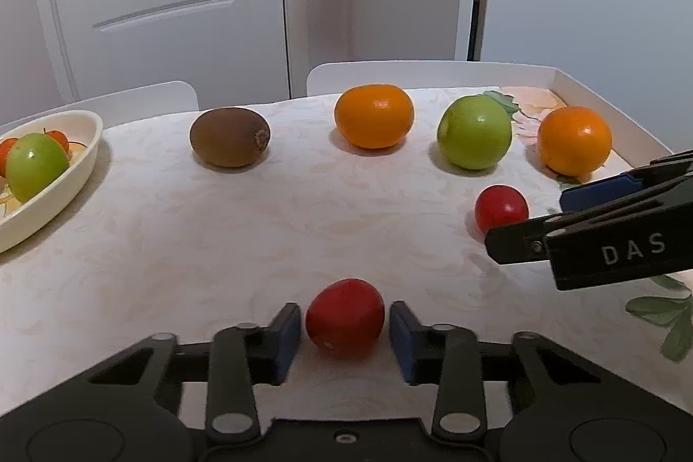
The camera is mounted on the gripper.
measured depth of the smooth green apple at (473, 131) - 9.4 inches
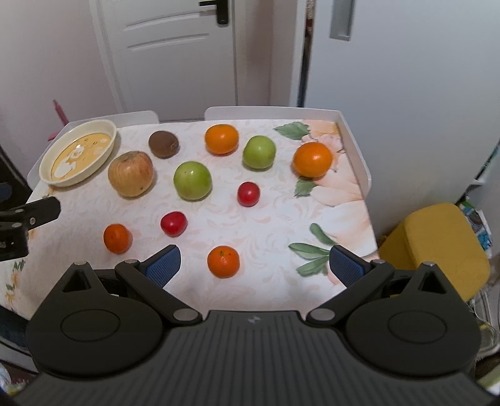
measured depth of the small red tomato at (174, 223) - 11.1 inches
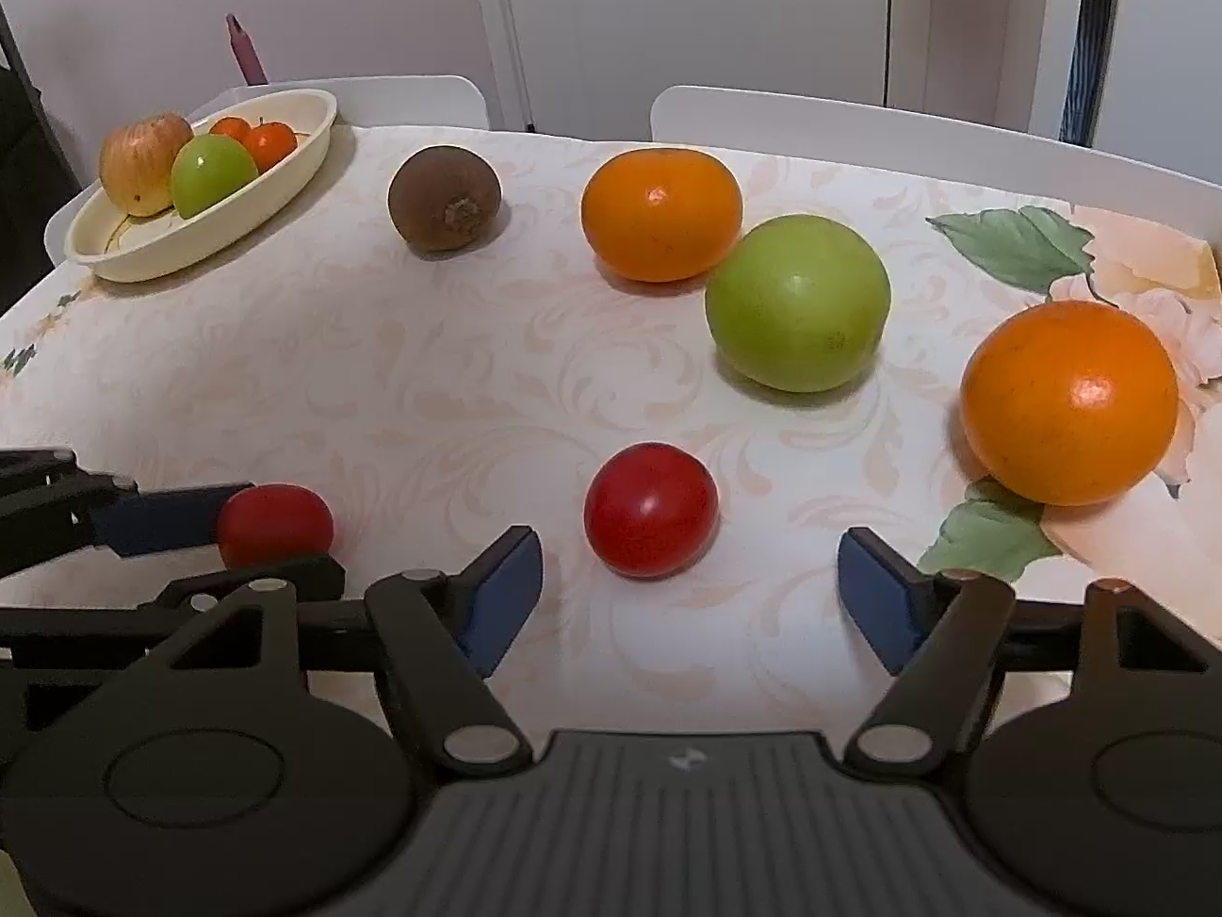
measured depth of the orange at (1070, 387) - 5.9 inches
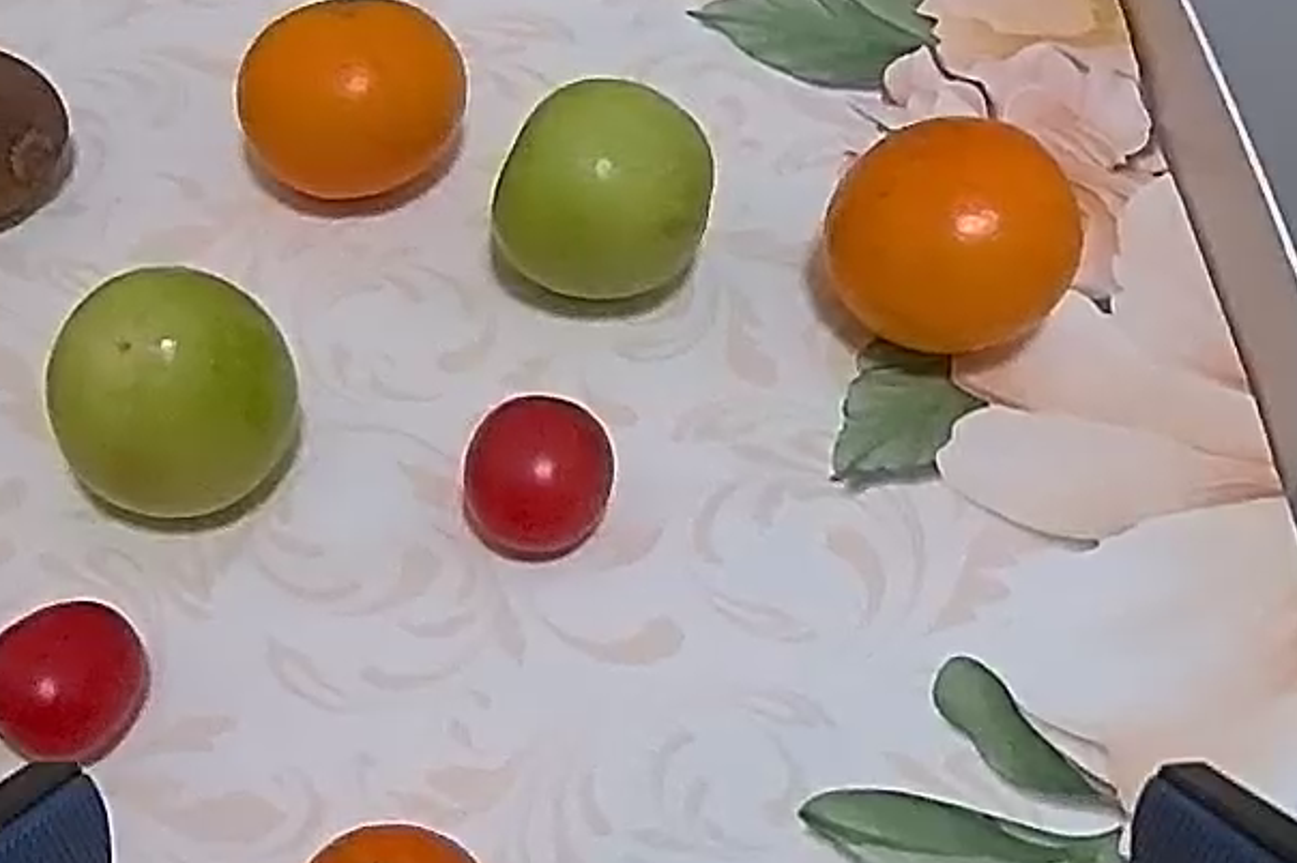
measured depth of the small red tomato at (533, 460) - 13.1 inches
